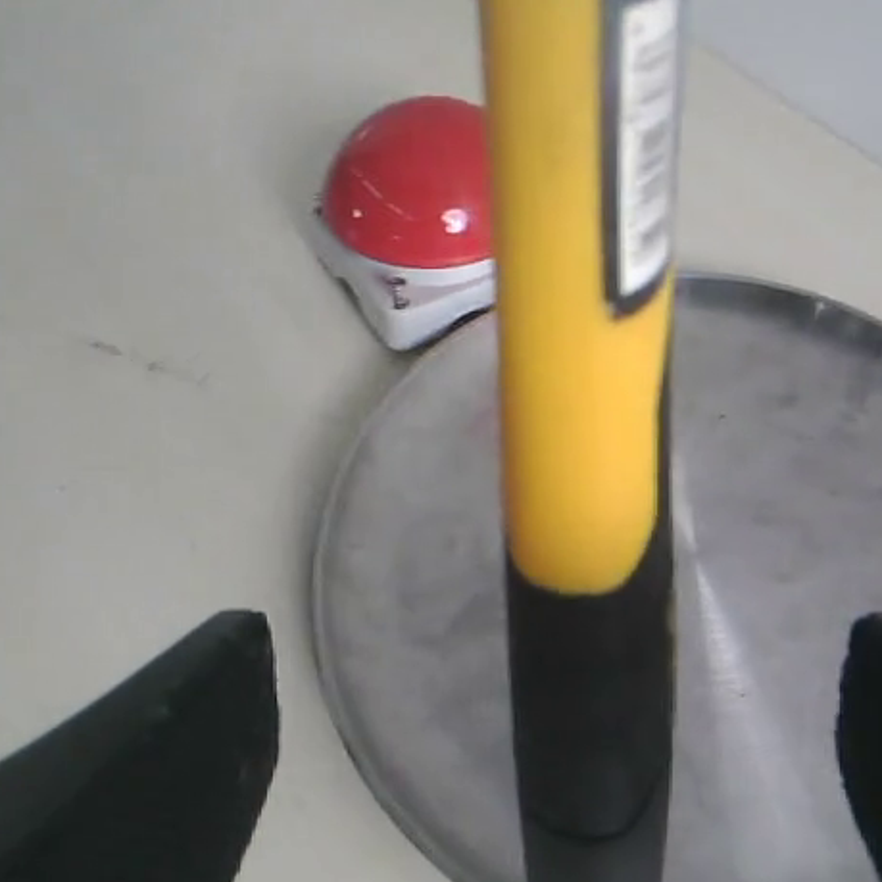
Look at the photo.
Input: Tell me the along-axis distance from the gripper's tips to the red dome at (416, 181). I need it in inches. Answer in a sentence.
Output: Depth-wise, along the approach, the red dome at (416, 181) lies in front of the fingers by 11.4 in.
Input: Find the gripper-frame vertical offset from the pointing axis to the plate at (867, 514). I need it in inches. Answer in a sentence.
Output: The TCP, moving up or down in the gripper's frame to center on the plate at (867, 514), needs to go 3.6 in down.
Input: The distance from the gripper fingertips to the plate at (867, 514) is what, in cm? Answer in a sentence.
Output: The plate at (867, 514) is located 27.4 cm from the end effector's fingertips.
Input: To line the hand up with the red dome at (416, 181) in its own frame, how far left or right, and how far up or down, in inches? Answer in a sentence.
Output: In the tool frame, pointing the fingers straight at the red dome at (416, 181) calls for a shift of 2.1 in to the left and 1.1 in up.
